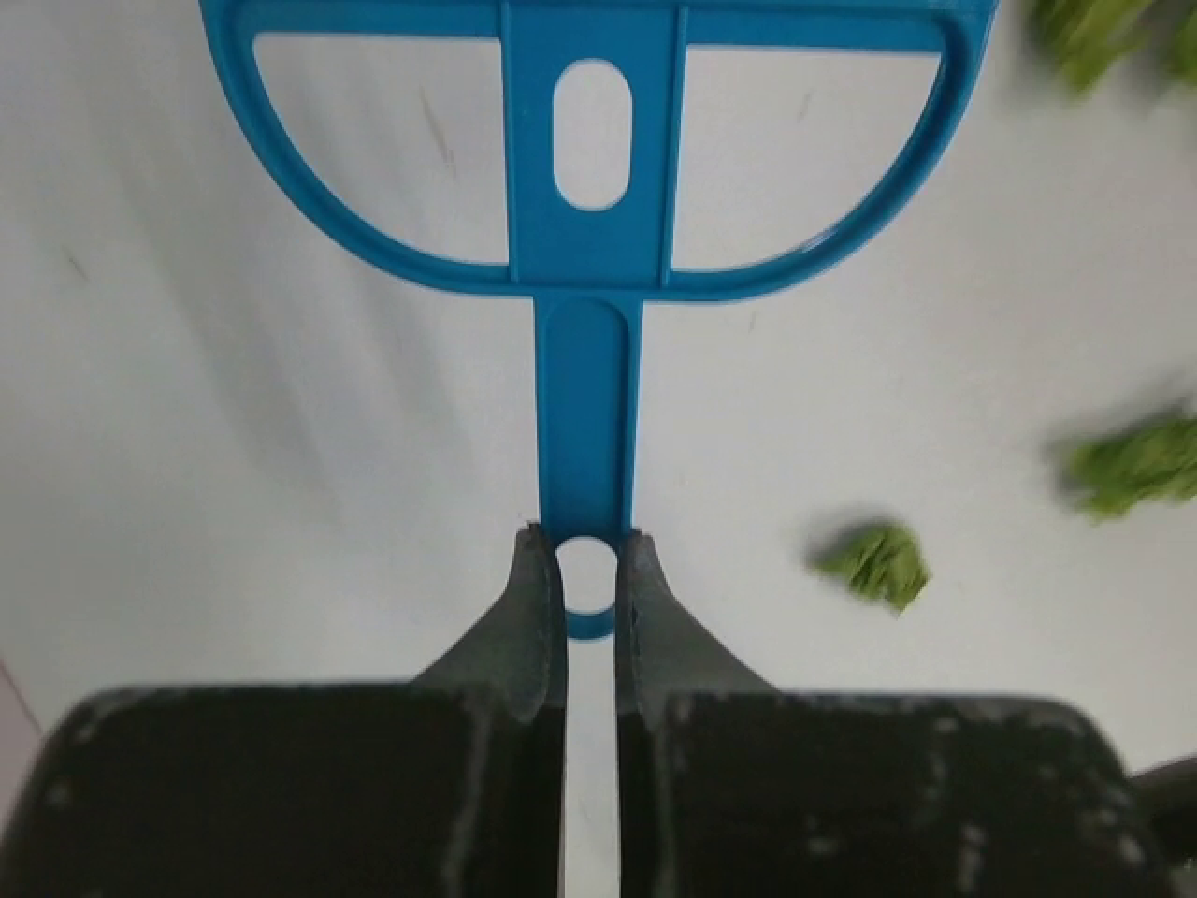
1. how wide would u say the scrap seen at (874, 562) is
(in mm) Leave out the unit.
34
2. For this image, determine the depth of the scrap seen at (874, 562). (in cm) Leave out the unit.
25.5
